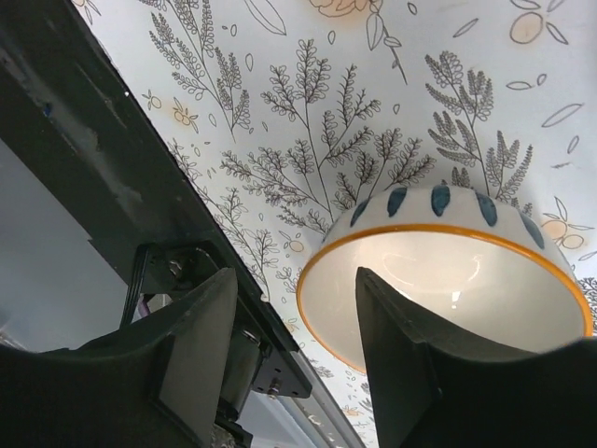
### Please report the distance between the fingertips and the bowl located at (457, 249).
About 90mm straight-line.

